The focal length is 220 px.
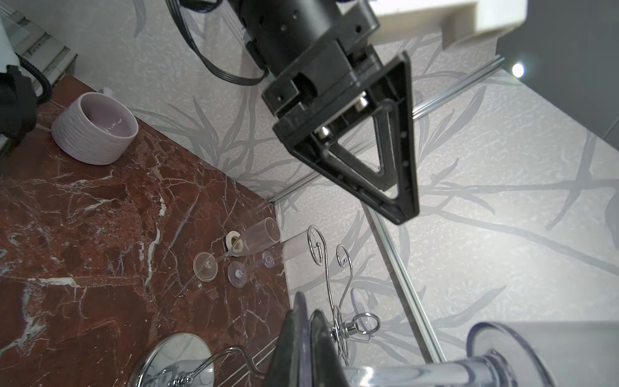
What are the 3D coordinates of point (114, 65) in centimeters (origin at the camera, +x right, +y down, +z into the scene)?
(-44.7, -29.1, 52.0)

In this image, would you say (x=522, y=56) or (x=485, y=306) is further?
(x=522, y=56)

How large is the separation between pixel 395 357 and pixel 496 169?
0.572 meters

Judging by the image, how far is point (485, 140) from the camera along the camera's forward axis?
2.194ft

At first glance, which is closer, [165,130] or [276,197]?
[165,130]

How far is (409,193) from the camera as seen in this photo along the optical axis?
0.122 meters

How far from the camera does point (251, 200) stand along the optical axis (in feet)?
2.743

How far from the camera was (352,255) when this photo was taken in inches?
29.72

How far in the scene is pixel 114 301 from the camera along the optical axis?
0.357 metres

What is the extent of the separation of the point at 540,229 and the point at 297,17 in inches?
29.05

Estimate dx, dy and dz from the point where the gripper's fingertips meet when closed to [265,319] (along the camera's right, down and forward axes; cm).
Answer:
(-10.3, 28.5, 53.1)

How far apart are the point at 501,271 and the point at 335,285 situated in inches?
17.65

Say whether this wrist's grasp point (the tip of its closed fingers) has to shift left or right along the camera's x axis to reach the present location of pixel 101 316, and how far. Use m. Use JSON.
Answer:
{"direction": "left", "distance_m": 0.308}

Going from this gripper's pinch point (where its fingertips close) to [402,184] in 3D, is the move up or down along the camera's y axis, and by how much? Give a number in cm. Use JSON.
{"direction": "up", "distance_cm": 5.6}

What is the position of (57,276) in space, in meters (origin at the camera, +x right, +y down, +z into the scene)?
(-0.353, 0.110, 0.314)

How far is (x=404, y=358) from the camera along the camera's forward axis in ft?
1.890

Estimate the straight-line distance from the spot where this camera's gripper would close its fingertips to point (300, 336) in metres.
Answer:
0.017

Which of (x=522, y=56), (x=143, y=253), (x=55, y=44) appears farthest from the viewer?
(x=522, y=56)

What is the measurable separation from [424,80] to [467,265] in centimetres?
55.9

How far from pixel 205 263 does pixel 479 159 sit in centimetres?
82.8

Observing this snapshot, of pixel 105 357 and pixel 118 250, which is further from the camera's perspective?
pixel 118 250

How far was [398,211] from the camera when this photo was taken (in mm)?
126

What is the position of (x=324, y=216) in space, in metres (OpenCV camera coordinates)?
(0.091, 0.081, 0.872)

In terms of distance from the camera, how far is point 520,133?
2.054 ft

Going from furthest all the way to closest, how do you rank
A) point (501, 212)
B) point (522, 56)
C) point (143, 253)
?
1. point (522, 56)
2. point (501, 212)
3. point (143, 253)

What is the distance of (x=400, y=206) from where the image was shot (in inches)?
4.87

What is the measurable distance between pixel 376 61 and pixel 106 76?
704 millimetres
